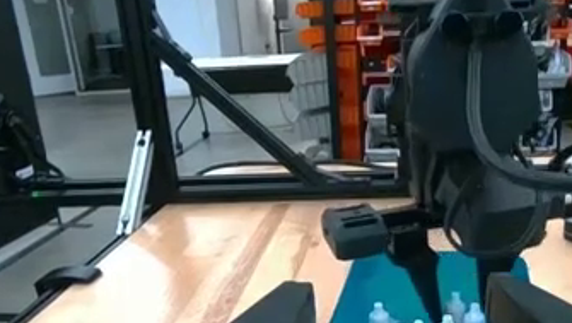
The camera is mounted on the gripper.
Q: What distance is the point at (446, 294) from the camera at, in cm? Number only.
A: 42.5
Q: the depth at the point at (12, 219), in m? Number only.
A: 3.701
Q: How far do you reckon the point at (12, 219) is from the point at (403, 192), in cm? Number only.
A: 348.8
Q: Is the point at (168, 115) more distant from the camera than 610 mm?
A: Yes
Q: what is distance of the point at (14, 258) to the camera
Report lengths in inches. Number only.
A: 138.9
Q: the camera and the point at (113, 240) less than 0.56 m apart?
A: No
